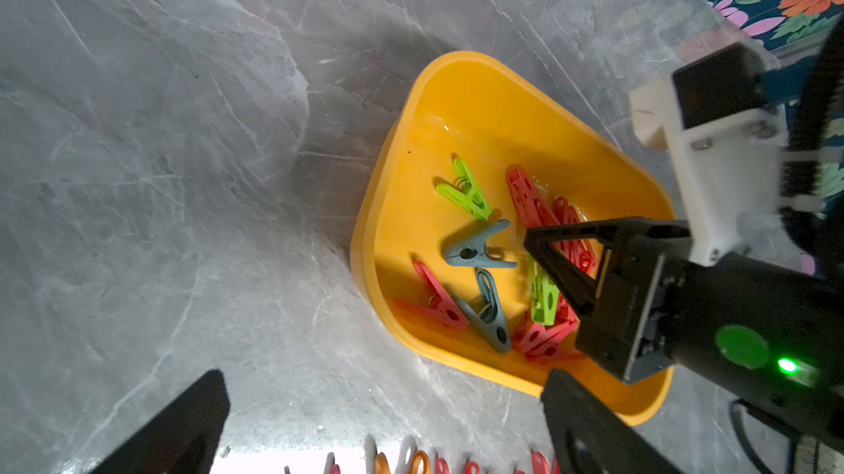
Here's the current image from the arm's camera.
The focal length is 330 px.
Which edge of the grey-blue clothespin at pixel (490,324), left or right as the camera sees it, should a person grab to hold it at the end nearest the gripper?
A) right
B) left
B
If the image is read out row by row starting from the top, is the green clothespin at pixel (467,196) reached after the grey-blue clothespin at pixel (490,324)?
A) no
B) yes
A
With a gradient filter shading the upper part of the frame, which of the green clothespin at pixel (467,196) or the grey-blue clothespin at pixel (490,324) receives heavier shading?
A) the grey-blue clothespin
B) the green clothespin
B
